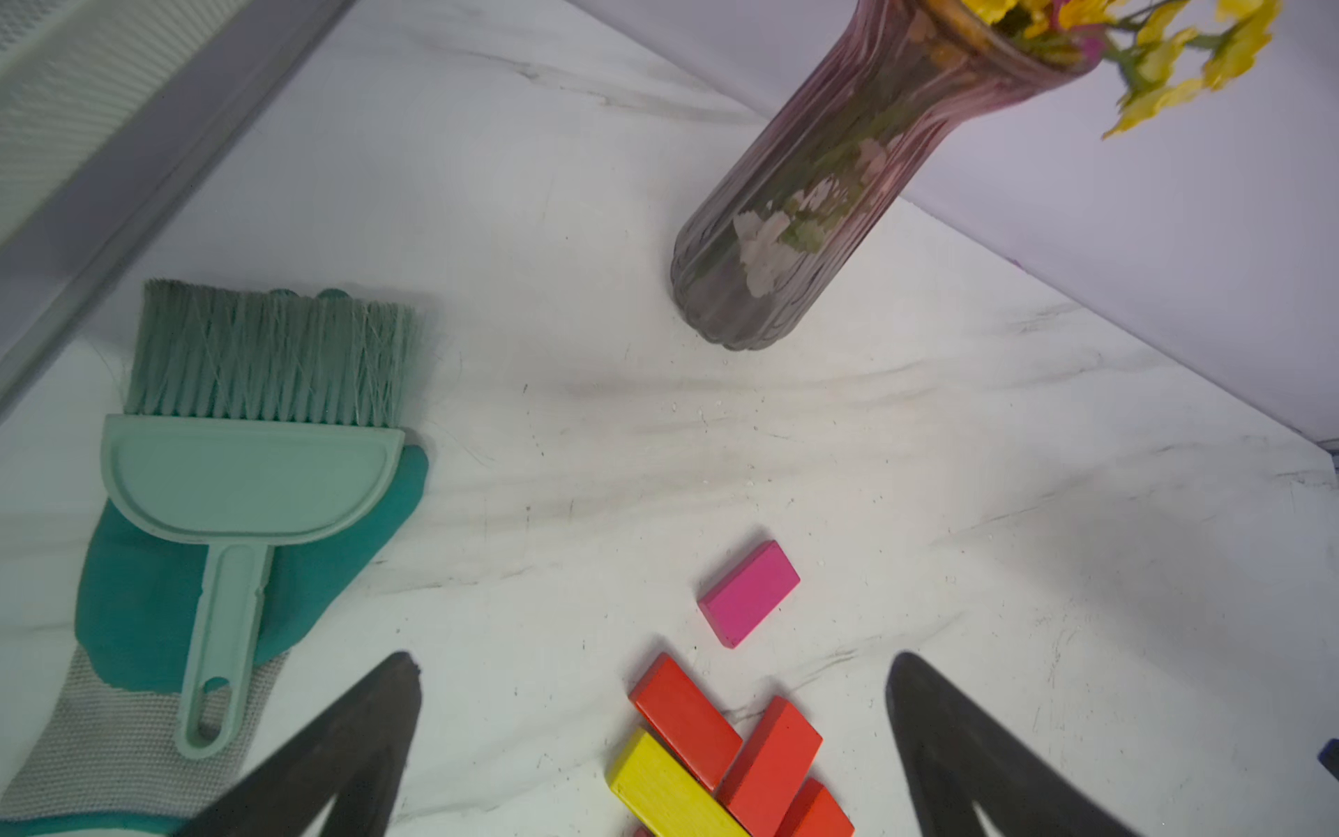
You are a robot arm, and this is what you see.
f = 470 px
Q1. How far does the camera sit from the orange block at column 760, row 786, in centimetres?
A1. 25.0 cm

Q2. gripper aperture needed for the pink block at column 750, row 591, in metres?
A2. 0.032 m

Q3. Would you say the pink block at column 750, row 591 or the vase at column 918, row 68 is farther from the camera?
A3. the pink block

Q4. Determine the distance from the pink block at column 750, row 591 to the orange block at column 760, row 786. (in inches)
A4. 3.6 in

